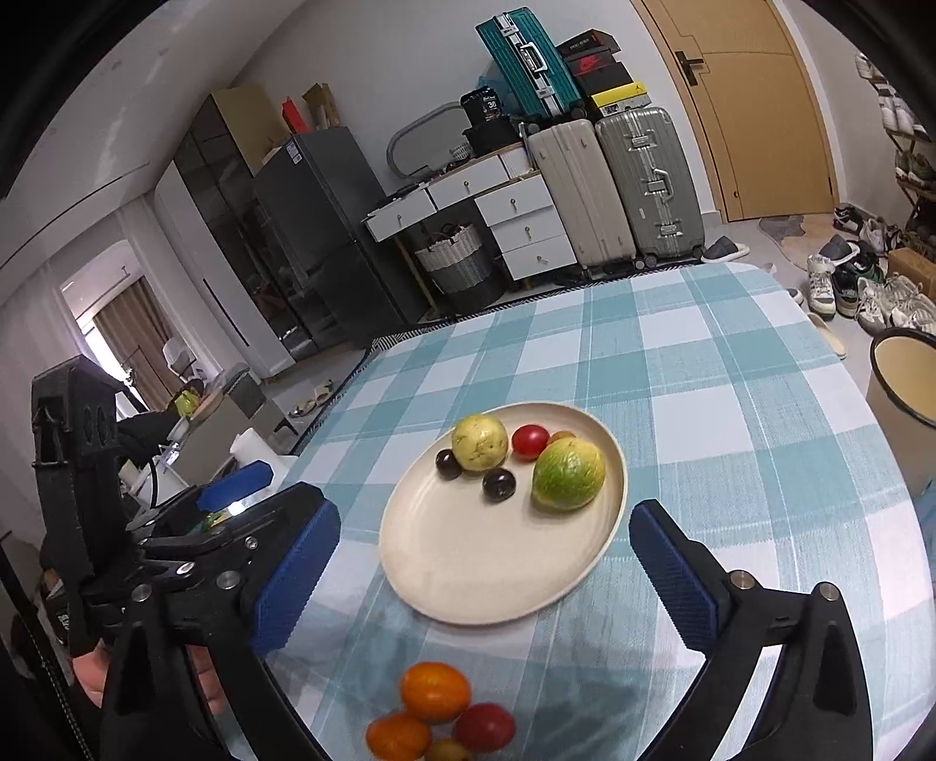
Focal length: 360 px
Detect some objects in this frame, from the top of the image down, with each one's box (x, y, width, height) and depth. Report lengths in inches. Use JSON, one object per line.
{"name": "gray suitcase", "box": [596, 106, 108, 162], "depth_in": 43.6}
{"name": "gray suitcase", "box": [527, 119, 109, 150], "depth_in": 49.5}
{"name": "beige plate", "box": [379, 402, 248, 223], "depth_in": 10.1}
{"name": "yellow-green round fruit", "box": [452, 414, 56, 57], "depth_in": 11.1}
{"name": "red tomato", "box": [511, 424, 38, 36], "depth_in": 11.2}
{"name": "yellow-green round fruit", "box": [532, 437, 73, 75], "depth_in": 8.6}
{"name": "dark purple grape", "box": [435, 449, 28, 31], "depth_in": 12.3}
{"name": "dark purple grape", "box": [482, 468, 35, 34], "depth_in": 10.6}
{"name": "orange fruit", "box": [400, 662, 71, 62], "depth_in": 5.8}

